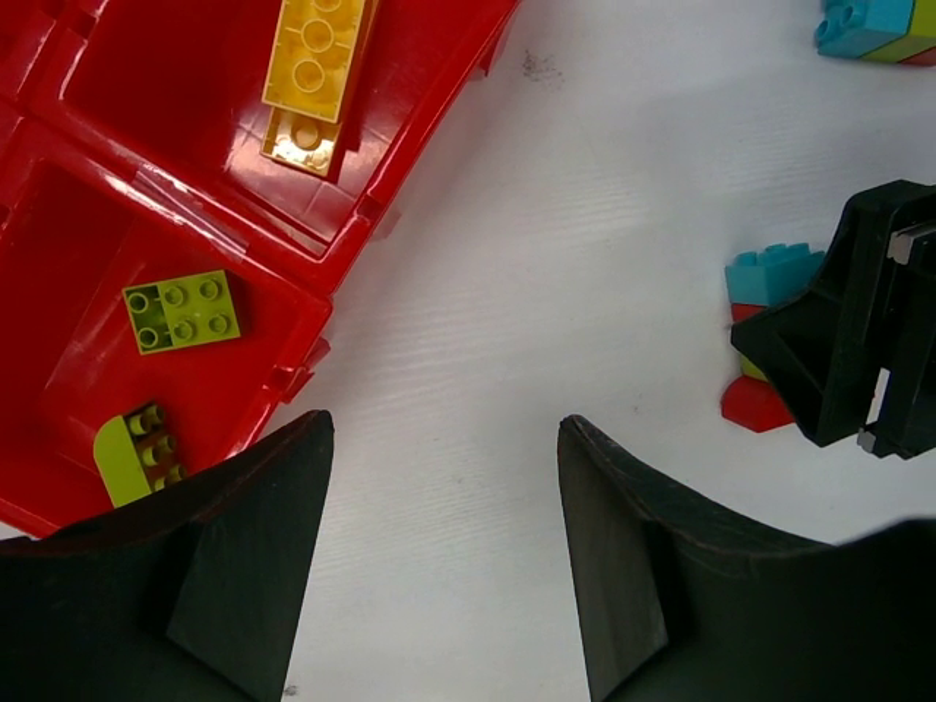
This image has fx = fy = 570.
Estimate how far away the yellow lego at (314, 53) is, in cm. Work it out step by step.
Real size ≈ 3.3 cm
Edges: (273, 45), (353, 62)
Size in pixels = √((353 - 273)² + (62 - 45)²) = 82 px
Distance = focal length · real size / size in pixels = 570 · 3.3 / 82 = 22.9 cm
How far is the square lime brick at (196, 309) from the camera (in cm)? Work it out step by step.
Real size ≈ 4.9 cm
Edges: (131, 322), (233, 303)
Size in pixels = √((233 - 131)² + (322 - 303)²) = 104 px
Distance = focal length · real size / size in pixels = 570 · 4.9 / 104 = 26.9 cm
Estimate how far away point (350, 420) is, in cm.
29.5
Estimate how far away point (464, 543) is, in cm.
31.0
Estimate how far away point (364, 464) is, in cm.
30.0
